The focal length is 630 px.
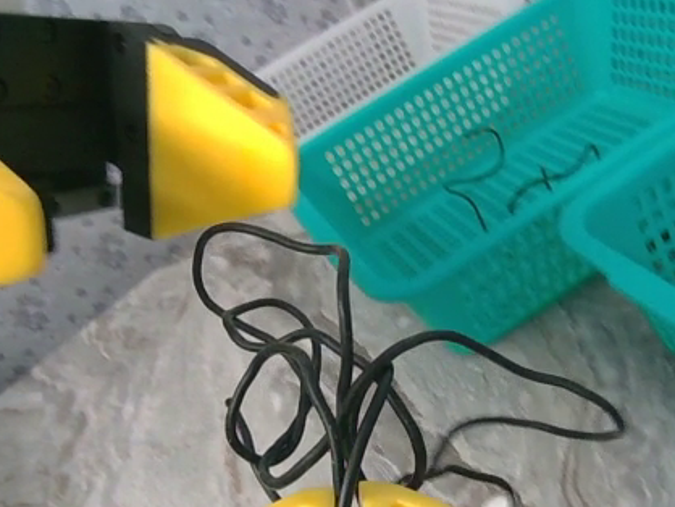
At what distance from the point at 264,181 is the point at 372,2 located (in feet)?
2.550

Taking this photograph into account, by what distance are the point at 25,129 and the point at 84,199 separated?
3.3 cm

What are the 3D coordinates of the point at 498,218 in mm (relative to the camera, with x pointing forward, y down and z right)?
(530, -29, 135)

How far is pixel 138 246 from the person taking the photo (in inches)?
30.81

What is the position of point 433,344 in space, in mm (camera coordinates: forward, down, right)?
(457, 67, 70)

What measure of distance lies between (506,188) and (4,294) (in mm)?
555

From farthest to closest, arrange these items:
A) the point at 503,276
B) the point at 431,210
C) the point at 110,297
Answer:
1. the point at 110,297
2. the point at 431,210
3. the point at 503,276

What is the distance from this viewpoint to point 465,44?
1.888ft

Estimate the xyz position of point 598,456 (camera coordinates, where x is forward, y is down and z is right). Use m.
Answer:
(0.339, 0.111, 0.143)

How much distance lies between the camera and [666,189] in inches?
13.83

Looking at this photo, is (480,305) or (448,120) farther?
(448,120)

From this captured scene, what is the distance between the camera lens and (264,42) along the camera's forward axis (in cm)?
81.4

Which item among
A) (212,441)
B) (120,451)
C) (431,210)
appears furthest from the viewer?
(431,210)

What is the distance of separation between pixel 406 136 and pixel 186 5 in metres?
0.346

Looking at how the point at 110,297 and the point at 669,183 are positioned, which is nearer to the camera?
the point at 669,183

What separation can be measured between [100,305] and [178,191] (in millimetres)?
645

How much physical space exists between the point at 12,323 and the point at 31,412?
141 millimetres

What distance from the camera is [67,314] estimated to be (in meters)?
0.751

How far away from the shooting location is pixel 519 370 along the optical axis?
40.1cm

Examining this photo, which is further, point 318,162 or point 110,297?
point 110,297

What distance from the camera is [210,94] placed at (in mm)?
167

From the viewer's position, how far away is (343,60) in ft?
2.646

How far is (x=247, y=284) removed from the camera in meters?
0.630
